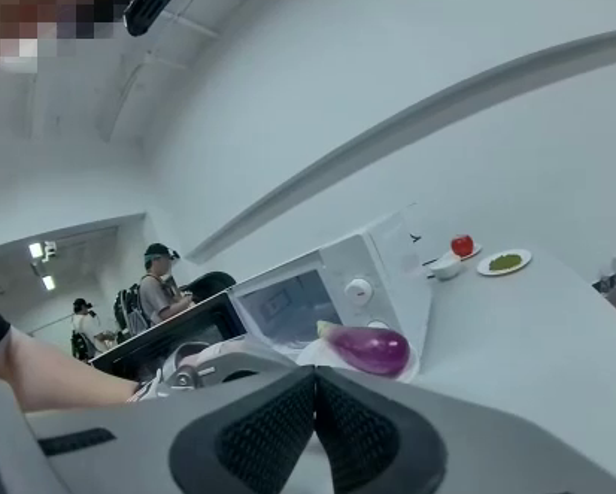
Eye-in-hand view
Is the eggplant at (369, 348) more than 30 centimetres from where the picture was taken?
No.
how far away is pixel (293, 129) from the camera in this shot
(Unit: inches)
56 inches.
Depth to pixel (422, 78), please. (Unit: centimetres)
97 centimetres.
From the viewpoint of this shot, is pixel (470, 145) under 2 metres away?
Yes.
